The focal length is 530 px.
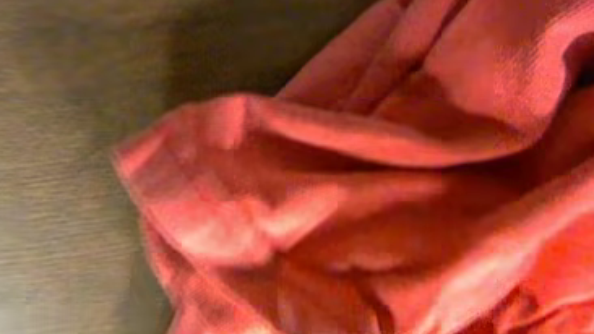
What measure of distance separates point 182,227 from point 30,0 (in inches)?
2.81

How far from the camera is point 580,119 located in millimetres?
125

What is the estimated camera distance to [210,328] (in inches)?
5.28

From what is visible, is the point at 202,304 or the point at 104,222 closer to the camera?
the point at 202,304

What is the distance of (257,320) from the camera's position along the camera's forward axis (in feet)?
0.414

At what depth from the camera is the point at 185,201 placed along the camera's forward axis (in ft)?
0.403

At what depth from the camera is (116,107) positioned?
0.144m

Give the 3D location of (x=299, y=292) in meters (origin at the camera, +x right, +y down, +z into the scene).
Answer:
(0.000, 0.030, 0.125)

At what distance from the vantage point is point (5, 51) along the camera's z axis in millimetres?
132

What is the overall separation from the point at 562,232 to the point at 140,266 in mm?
126

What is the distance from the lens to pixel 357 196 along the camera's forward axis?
12.6 cm

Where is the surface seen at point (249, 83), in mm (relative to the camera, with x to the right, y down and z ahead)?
(-14, -24, 151)

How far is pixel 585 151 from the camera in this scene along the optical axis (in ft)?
0.413

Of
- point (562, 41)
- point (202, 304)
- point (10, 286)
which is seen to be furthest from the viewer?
point (10, 286)

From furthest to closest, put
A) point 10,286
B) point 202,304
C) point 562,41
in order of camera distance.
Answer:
point 10,286 > point 202,304 > point 562,41

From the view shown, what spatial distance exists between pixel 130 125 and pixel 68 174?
23 mm

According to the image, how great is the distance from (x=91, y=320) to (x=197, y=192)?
2.88 inches

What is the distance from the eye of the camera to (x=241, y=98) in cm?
12.8

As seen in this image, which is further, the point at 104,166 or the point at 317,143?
the point at 104,166

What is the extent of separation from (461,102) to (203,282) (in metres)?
0.075

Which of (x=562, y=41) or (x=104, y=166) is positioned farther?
(x=104, y=166)

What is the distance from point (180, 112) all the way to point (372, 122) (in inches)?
1.83

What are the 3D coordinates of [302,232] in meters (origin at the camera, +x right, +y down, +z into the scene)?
(0.001, 0.016, 0.127)
